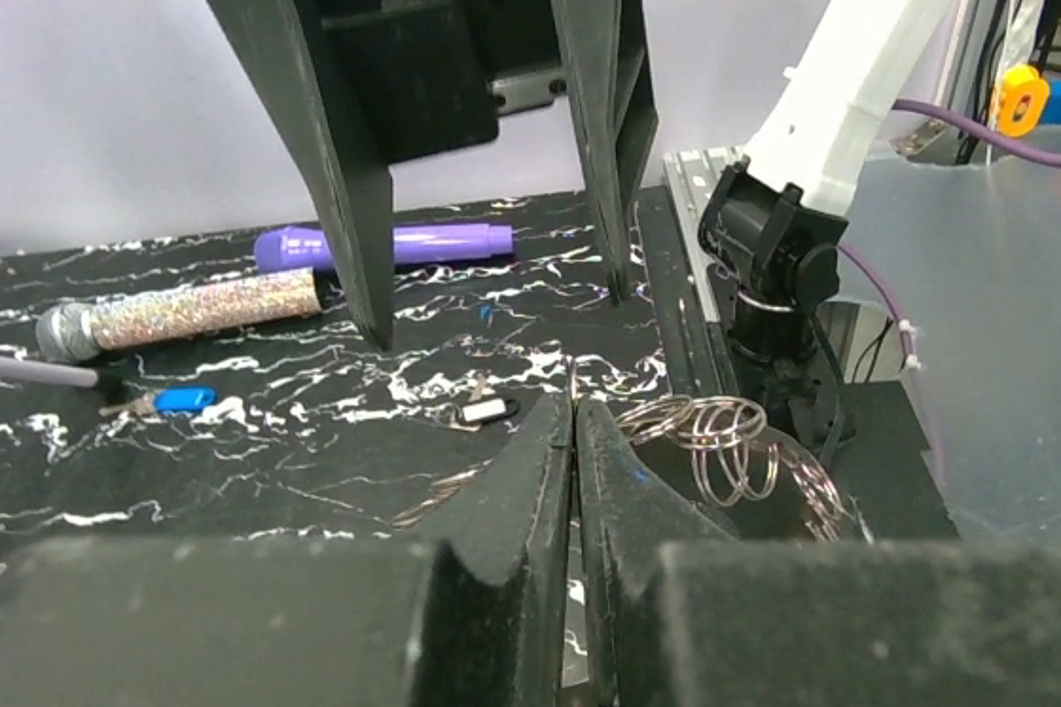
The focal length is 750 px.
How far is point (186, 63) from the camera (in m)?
0.685
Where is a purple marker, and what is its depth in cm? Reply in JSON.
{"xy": [283, 249], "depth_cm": 66.0}
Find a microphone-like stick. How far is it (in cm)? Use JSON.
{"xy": [76, 332], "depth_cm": 60.8}
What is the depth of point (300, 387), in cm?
59.1
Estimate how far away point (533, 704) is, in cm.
6.2
